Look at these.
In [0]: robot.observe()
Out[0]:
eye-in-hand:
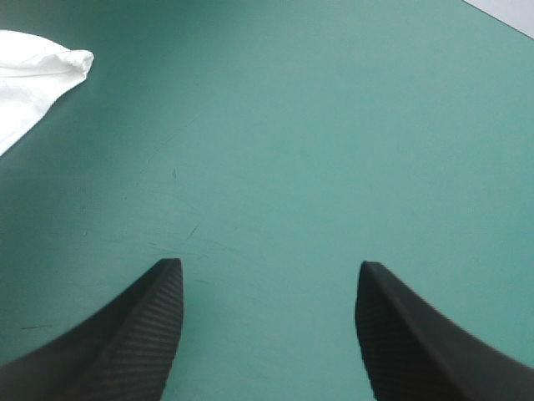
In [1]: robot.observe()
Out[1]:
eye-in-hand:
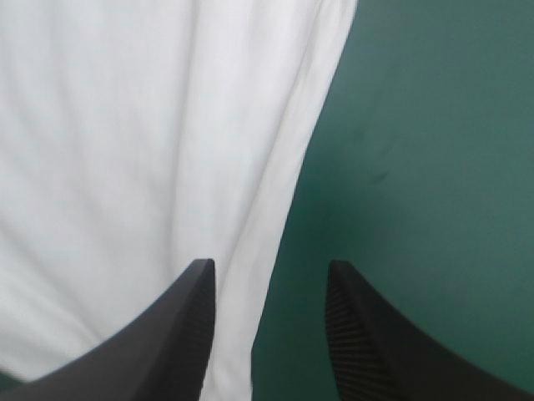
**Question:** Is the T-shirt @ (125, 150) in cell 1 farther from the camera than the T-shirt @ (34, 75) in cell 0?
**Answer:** nope

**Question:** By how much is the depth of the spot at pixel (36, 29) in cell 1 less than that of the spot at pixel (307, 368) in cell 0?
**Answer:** 16.5cm

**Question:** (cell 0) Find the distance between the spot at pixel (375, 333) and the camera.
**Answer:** approximately 10.4cm

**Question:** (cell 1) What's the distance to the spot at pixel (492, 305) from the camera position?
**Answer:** approximately 20.5cm

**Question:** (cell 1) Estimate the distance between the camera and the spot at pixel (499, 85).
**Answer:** approximately 19.3cm

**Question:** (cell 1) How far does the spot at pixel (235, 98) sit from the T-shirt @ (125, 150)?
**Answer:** approximately 6.1cm

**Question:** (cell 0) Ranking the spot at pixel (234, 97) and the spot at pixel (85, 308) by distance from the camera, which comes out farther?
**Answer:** the spot at pixel (234, 97)

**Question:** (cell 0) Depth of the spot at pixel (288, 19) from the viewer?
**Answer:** approximately 45.9cm

